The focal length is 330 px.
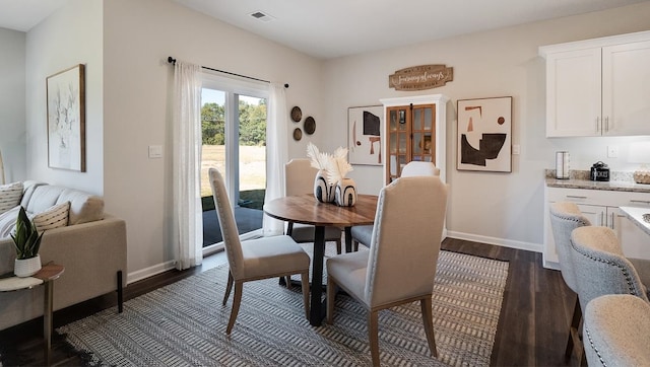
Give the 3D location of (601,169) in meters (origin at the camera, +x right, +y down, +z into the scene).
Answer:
(2.90, -0.14, 3.51)

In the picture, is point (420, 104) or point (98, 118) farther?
point (420, 104)

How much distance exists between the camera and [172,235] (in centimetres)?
341

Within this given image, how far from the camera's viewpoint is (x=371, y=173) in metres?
5.16

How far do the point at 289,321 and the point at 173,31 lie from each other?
294 centimetres

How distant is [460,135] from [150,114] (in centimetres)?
360

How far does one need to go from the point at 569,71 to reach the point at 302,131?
3.37 meters

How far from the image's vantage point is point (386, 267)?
1776 millimetres

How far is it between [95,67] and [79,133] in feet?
2.04

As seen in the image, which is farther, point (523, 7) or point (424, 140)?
point (424, 140)

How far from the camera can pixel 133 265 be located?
122 inches

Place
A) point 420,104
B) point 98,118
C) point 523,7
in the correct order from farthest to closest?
point 420,104, point 523,7, point 98,118

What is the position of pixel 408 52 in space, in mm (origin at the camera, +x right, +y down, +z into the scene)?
(1182, -1856, 4715)

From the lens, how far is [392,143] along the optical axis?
14.9 feet

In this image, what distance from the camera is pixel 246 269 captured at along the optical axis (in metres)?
2.17

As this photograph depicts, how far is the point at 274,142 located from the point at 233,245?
2652 millimetres

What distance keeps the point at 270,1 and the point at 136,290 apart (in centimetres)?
297

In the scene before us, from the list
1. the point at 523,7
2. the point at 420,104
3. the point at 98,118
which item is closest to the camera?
the point at 98,118

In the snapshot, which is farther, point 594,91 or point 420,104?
point 420,104

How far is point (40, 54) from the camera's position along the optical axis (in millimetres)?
3902

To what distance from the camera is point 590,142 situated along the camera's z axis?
3.63 m

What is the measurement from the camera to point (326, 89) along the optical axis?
554cm

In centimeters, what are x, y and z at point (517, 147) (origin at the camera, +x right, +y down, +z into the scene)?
(232, -43, 402)
